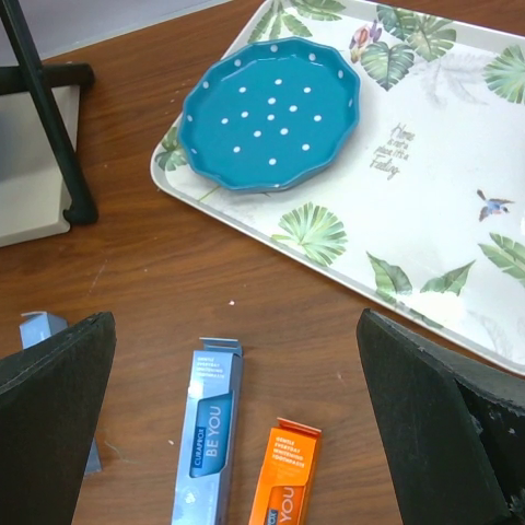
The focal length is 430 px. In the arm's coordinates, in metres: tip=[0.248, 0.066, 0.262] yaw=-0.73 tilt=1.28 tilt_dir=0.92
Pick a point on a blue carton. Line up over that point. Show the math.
Blue carton: pixel (203, 473)
Going straight down, the gripper lands at: (314, 396)
Offset right in the image ≈ -0.089 m
Offset up in the image ≈ -0.061 m
Image right, in the arm's axes = (cos(yaw), sin(yaw)) = (cos(-0.73), sin(-0.73)) = (0.745, -0.667)
Image up, in the arm's axes = (-sin(yaw), cos(yaw)) = (0.667, 0.745)
Move = offset right · image right + offset up · image up = -0.089 · (0.745, -0.667) + (-0.061) · (0.667, 0.745) = (-0.107, 0.014) m
Target = tip + move = (0.248, 0.066) + (-0.107, 0.014) = (0.141, 0.080) m
Length of the move = √((-0.107)² + 0.014²) = 0.108 m
Already lined up (within 0.02 m)? 0.108 ≥ 0.02, so no
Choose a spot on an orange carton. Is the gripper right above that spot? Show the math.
Orange carton: pixel (281, 497)
Going straight down, the gripper lands at: (314, 396)
Offset right in the image ≈ -0.026 m
Offset up in the image ≈ -0.077 m
Image right, in the arm's axes = (cos(yaw), sin(yaw)) = (cos(-0.73), sin(-0.73)) = (0.745, -0.667)
Image up, in the arm's axes = (-sin(yaw), cos(yaw)) = (0.667, 0.745)
Move = offset right · image right + offset up · image up = -0.026 · (0.745, -0.667) + (-0.077) · (0.667, 0.745) = (-0.071, -0.040) m
Target = tip + move = (0.248, 0.066) + (-0.071, -0.040) = (0.177, 0.026) m
Length of the move = √((-0.071)² + (-0.040)²) = 0.081 m
Lined up (within 0.02 m)? 0.081 ≥ 0.02, so no
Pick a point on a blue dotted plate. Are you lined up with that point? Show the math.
Blue dotted plate: pixel (271, 114)
Going straight down, the gripper lands at: (314, 396)
Offset right in the image ≈ -0.023 m
Offset up in the image ≈ 0.292 m
Image right, in the arm's axes = (cos(yaw), sin(yaw)) = (cos(-0.73), sin(-0.73)) = (0.745, -0.667)
Image up, in the arm's axes = (-sin(yaw), cos(yaw)) = (0.667, 0.745)
Move = offset right · image right + offset up · image up = -0.023 · (0.745, -0.667) + 0.292 · (0.667, 0.745) = (0.178, 0.233) m
Target = tip + move = (0.248, 0.066) + (0.178, 0.233) = (0.426, 0.299) m
Length of the move = √(0.178² + 0.233²) = 0.293 m
Lined up (within 0.02 m)? 0.293 ≥ 0.02, so no
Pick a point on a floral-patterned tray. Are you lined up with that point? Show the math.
Floral-patterned tray: pixel (440, 216)
Going straight down, the gripper lands at: (314, 396)
Offset right in the image ≈ 0.125 m
Offset up in the image ≈ 0.154 m
Image right, in the arm's axes = (cos(yaw), sin(yaw)) = (cos(-0.73), sin(-0.73)) = (0.745, -0.667)
Image up, in the arm's axes = (-sin(yaw), cos(yaw)) = (0.667, 0.745)
Move = offset right · image right + offset up · image up = 0.125 · (0.745, -0.667) + 0.154 · (0.667, 0.745) = (0.196, 0.031) m
Target = tip + move = (0.248, 0.066) + (0.196, 0.031) = (0.444, 0.097) m
Length of the move = √(0.196² + 0.031²) = 0.198 m
Lined up (within 0.02 m)? 0.198 ≥ 0.02, so no
